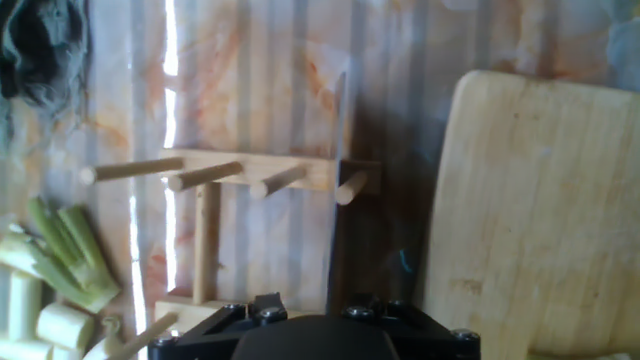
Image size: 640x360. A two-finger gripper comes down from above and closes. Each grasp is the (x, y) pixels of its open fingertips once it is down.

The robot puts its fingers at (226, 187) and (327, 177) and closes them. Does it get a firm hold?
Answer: Yes

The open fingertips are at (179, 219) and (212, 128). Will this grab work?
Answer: Yes

